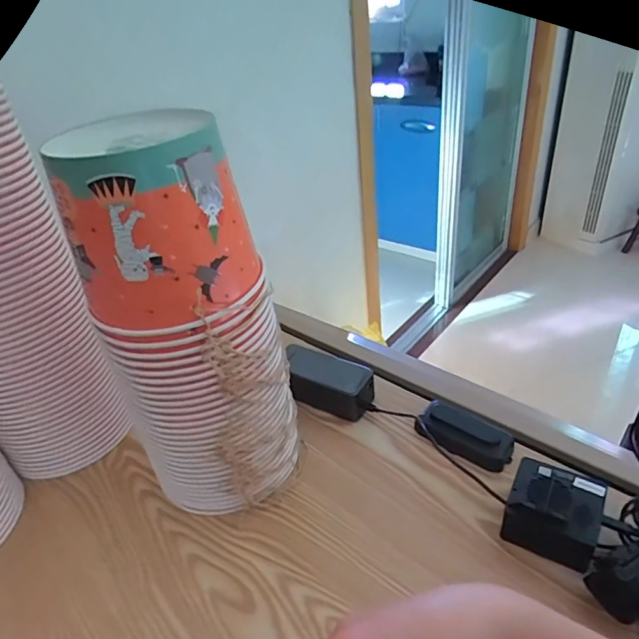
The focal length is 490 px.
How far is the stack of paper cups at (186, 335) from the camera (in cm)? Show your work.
Edge pixels: (117, 115), (243, 508)
True span ≈ 39.0 cm
Span in the image = sqrt((243 - 117)^2 + (508 - 115)^2) = 413 px
Distance = focal length * true span / span in the image = 490 * 39.0 / 413 = 46.3 cm
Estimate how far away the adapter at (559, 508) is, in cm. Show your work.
Edge pixels: (507, 498), (600, 530)
True span ≈ 9.3 cm
Span in the image = sqrt((600 - 507)^2 + (530 - 498)^2) = 98 px
Distance = focal length * true span / span in the image = 490 * 9.3 / 98 = 46.5 cm
